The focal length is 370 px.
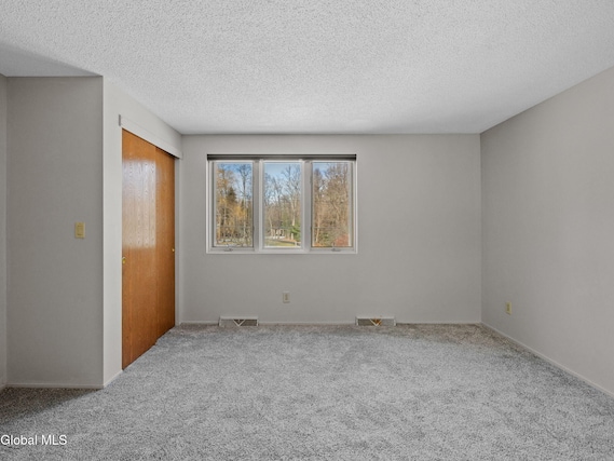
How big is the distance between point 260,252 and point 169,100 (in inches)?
82.4

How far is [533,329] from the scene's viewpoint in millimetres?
3630

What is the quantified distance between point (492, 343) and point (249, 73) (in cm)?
356

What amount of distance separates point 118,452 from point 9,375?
1.51 m

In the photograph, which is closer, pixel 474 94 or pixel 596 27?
pixel 596 27

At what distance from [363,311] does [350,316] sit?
0.59ft

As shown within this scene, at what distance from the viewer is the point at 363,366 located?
3.25m

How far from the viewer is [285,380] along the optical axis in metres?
2.95

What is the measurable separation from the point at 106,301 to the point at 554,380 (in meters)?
3.62

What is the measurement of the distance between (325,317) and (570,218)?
280 centimetres

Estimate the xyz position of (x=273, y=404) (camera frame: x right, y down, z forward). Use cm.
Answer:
(-23, 121, 255)

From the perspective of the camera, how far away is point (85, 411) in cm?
243

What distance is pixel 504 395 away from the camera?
8.84 ft

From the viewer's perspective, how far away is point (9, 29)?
2131 millimetres

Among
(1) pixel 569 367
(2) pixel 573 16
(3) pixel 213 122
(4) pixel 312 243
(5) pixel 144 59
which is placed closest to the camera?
(2) pixel 573 16

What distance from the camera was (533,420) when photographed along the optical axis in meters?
2.35

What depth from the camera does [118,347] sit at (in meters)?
3.03

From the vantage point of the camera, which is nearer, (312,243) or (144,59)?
(144,59)

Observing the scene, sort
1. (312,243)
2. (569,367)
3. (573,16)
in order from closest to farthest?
1. (573,16)
2. (569,367)
3. (312,243)

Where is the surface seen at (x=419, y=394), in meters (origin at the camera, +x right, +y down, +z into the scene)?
(0.83, 1.21, 2.70)

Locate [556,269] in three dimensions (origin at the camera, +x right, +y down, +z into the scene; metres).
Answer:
(2.24, 0.35, 3.32)

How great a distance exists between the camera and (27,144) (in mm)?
2818

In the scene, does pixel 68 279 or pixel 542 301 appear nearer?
pixel 68 279
